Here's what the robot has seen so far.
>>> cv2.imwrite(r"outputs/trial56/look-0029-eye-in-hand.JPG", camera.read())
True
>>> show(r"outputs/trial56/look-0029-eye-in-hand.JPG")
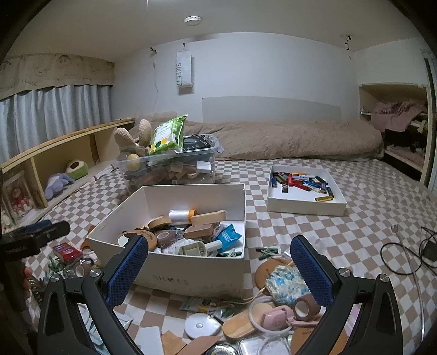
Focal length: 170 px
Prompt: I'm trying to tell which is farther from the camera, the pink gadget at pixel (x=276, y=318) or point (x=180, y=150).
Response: It's point (x=180, y=150).

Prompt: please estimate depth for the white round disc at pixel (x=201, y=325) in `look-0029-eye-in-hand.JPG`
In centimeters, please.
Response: Estimated at 20.1 cm.

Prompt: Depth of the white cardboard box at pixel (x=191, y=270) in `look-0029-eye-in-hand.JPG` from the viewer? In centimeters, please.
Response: 22.4 cm, roughly.

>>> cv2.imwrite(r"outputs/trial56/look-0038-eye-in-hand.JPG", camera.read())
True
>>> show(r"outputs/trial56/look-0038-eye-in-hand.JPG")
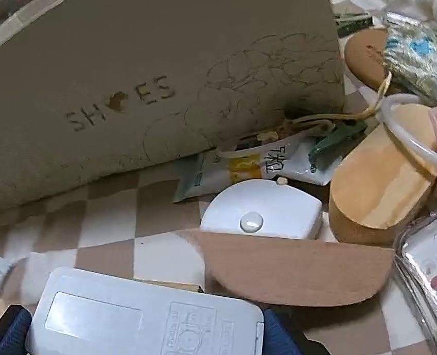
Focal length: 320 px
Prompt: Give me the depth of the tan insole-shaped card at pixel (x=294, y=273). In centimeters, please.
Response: The camera is 11.3 cm from the tan insole-shaped card at pixel (x=294, y=273).

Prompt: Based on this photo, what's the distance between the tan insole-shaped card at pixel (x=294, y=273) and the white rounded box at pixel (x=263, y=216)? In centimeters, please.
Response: Somewhere around 3.7 cm.

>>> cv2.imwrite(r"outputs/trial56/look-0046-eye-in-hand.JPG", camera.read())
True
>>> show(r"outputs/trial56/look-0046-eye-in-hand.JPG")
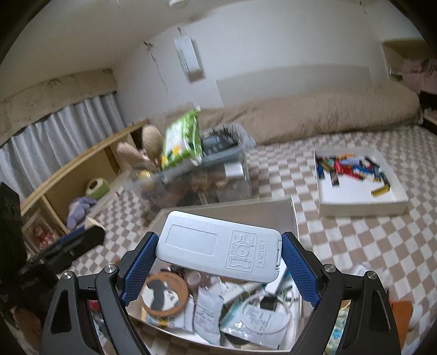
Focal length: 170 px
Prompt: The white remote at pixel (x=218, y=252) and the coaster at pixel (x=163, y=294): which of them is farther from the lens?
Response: The coaster sits farther back.

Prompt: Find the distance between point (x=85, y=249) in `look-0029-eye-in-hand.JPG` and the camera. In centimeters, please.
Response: It's 34.4 cm away.

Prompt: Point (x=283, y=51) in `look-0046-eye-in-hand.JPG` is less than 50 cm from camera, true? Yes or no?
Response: No

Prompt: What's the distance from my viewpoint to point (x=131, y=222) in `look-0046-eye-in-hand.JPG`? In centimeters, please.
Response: I'd say 59.1 cm.

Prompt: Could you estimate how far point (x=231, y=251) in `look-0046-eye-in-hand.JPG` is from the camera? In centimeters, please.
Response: 10.0 cm.

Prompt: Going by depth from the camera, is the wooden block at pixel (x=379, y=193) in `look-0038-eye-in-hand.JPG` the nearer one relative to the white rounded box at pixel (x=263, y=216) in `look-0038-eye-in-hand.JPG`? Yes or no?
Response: Yes

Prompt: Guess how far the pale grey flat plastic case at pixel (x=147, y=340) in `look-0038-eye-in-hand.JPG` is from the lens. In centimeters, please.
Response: 9.0 cm, roughly.

